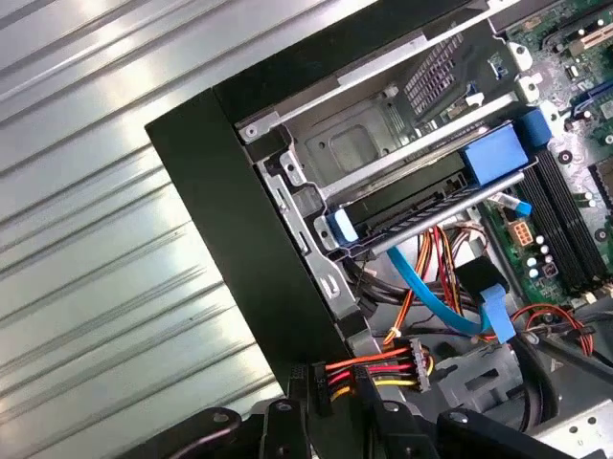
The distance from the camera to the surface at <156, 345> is 35.1cm.
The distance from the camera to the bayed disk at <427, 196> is 19.0cm.
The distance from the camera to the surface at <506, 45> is 18.1cm.
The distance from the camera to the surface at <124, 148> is 34.6cm.
